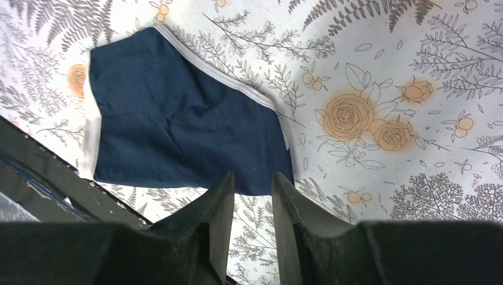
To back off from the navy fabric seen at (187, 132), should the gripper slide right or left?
Right
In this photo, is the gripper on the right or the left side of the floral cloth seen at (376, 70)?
Left
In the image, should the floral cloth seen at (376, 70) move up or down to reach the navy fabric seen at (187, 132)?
Down
